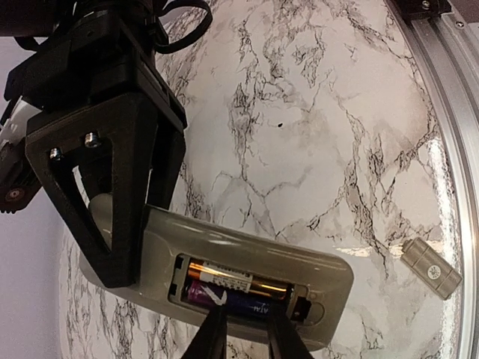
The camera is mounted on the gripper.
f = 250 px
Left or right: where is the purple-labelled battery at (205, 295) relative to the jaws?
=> left
